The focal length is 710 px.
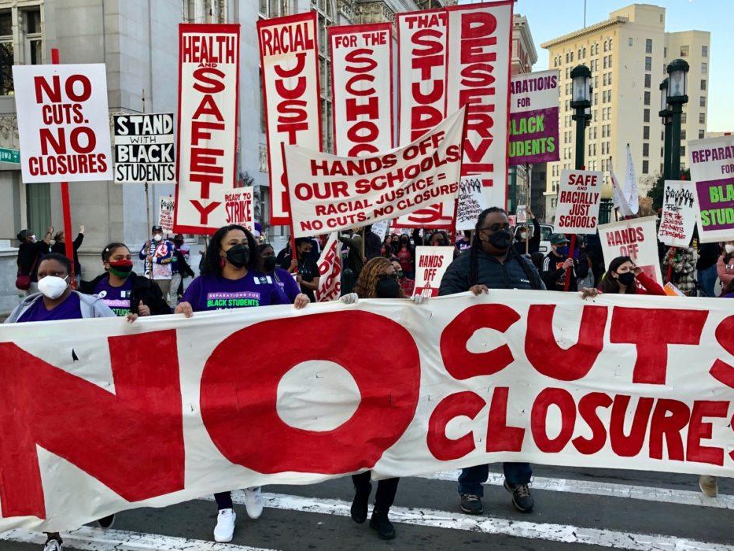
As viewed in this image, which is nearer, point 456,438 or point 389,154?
point 456,438

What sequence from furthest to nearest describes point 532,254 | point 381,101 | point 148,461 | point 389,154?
1. point 532,254
2. point 381,101
3. point 389,154
4. point 148,461

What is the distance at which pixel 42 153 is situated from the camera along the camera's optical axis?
6618mm

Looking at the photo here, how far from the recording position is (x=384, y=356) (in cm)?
448

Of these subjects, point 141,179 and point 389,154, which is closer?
point 389,154

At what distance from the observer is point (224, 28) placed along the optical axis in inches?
317

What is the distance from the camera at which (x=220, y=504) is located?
4.44 meters

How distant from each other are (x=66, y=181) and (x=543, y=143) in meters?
5.94

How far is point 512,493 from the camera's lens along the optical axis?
4.85m

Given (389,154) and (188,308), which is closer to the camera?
(188,308)

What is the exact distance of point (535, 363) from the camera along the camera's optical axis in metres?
4.61

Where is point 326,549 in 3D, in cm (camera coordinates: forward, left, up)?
(416, 24, -161)

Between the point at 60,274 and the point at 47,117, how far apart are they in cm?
293

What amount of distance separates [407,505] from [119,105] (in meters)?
17.0

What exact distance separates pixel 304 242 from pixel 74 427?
20.2 ft

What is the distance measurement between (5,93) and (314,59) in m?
15.4

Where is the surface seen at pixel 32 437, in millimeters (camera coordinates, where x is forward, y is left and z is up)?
(4014, 1914, -925)

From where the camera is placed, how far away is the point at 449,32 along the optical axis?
8.50 m

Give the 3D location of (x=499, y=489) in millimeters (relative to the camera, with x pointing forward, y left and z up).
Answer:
(5179, -967, -1560)

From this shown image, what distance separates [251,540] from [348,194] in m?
2.70

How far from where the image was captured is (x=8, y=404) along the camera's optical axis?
13.2ft

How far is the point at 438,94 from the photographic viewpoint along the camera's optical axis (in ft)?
28.4

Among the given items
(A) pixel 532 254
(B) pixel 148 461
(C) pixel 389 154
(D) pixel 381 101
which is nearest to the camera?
(B) pixel 148 461
